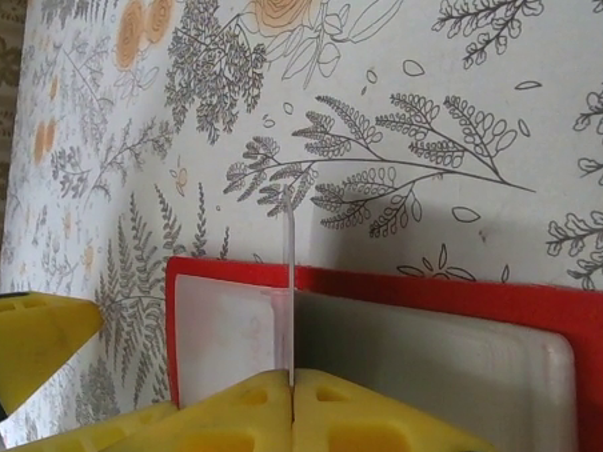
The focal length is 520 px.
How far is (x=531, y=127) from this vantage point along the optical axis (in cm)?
9.6

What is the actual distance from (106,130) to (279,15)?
17.1 cm

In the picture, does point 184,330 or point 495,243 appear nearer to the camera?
point 495,243

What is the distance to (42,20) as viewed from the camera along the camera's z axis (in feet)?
1.57

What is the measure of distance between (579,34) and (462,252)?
0.04 meters

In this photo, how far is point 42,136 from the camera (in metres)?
0.44

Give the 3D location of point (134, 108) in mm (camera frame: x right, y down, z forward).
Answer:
(-86, -60, 262)

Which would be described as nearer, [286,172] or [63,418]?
[286,172]

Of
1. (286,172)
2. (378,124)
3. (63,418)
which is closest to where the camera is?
(378,124)

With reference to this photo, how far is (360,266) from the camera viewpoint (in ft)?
0.42

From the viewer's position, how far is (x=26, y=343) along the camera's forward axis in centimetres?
24.2

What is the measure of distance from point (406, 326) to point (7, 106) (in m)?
0.66

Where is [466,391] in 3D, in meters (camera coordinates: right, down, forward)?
(0.030, 0.030, 0.097)

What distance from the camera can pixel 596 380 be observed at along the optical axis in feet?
0.27

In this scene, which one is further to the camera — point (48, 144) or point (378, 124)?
point (48, 144)

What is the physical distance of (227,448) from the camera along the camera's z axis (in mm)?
73

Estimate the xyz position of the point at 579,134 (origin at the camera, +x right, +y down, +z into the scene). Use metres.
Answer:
(0.048, -0.016, 0.090)

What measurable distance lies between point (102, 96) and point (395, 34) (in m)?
0.24

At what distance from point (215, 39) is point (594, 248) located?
0.515 feet

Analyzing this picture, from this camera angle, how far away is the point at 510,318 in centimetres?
9.4

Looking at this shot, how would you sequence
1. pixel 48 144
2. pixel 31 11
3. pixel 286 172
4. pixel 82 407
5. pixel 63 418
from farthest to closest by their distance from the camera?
1. pixel 31 11
2. pixel 48 144
3. pixel 63 418
4. pixel 82 407
5. pixel 286 172

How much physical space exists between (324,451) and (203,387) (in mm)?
114

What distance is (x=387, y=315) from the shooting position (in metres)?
0.11
